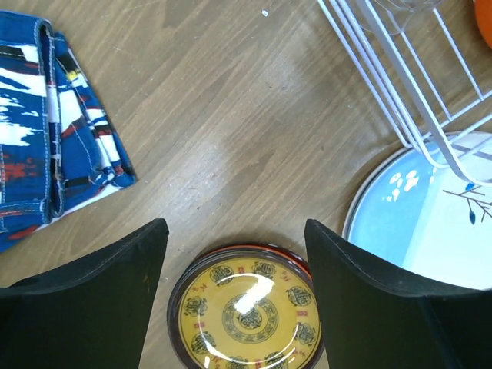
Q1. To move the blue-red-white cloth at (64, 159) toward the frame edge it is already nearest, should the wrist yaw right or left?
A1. right

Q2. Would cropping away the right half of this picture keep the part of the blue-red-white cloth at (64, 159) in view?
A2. yes

